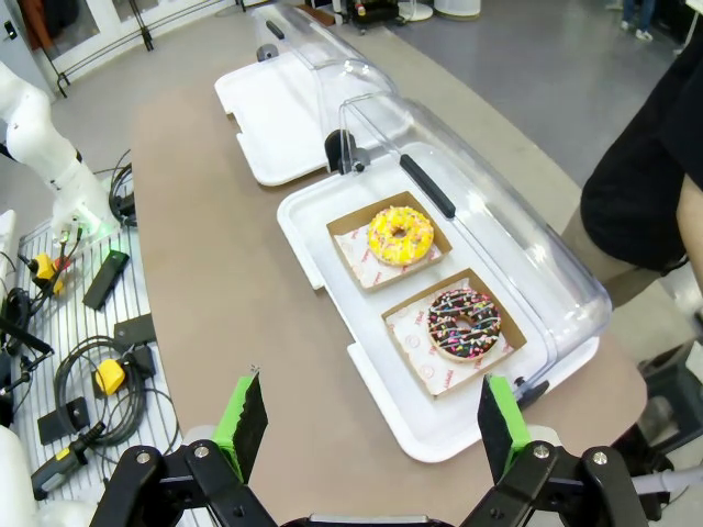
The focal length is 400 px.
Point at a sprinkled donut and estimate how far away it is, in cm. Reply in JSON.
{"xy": [462, 345], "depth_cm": 46.2}
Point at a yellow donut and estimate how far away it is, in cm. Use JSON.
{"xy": [401, 233], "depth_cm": 56.7}
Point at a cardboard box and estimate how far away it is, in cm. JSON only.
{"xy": [371, 273], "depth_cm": 56.4}
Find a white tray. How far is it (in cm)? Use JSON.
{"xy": [433, 428], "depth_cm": 44.5}
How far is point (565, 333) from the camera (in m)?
0.322
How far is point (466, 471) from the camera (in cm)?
41.9
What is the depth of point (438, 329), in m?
0.474
